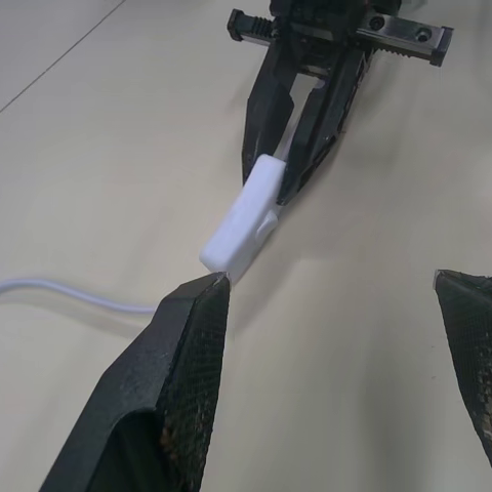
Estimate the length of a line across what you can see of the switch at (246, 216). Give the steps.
True span ≈ 2.0 cm
Opposite edges: (232, 207), (269, 230)
Span in the image = sqrt((269 - 232)^2 + (230 - 207)^2) = 44 px
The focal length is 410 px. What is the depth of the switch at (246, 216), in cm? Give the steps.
Depth = focal length * true span / span in the image = 410 * 2.0 / 44 = 18.6 cm
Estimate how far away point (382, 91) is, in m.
0.24
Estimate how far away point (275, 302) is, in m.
0.18
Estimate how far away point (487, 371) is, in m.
0.08
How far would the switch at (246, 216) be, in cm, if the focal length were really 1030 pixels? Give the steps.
Depth = focal length * true span / span in the image = 1030 * 2.0 / 44 = 46.8 cm
